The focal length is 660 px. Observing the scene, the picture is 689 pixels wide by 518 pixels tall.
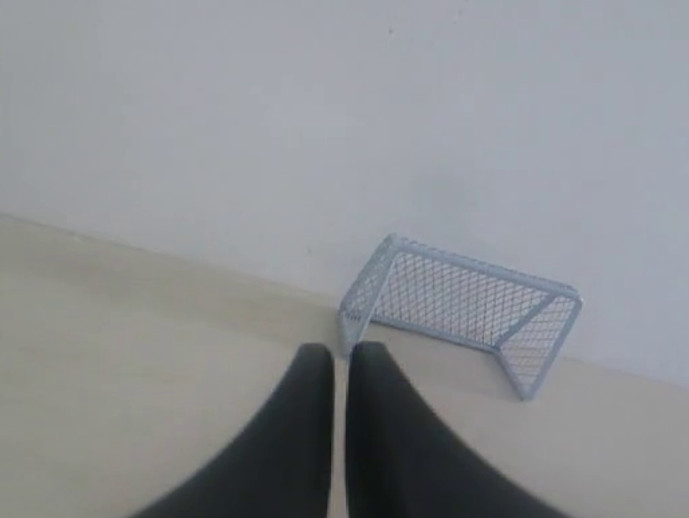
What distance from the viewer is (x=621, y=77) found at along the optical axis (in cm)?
65.3

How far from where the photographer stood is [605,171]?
2.291ft

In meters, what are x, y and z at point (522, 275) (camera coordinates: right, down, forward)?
(0.166, 0.016, 0.617)

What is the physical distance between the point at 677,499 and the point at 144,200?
57.5cm

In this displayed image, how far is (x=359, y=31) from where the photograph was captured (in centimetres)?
60.5

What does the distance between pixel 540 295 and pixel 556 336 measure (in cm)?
4.5

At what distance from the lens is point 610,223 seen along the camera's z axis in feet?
2.390

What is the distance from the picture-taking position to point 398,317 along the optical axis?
730 millimetres

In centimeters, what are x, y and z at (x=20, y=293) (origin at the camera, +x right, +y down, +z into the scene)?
(-26.2, 2.8, 53.9)

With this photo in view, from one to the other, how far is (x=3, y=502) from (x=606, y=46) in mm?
616

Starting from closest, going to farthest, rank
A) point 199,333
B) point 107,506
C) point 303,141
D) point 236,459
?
point 236,459 → point 107,506 → point 199,333 → point 303,141

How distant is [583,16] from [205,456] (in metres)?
0.512

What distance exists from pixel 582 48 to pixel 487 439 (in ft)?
1.241

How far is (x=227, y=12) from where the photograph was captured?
1.916 feet

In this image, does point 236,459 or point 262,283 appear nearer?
point 236,459

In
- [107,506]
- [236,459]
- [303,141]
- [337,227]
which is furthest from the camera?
[337,227]

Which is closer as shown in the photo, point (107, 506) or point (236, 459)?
point (236, 459)

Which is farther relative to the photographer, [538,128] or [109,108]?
[538,128]

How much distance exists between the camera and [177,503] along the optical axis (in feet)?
0.215

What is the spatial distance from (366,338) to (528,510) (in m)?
0.616

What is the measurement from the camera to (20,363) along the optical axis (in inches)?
18.36

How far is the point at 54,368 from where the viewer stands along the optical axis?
18.60 inches

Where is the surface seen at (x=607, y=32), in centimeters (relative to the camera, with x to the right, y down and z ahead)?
(25.1, -21.6, 63.1)
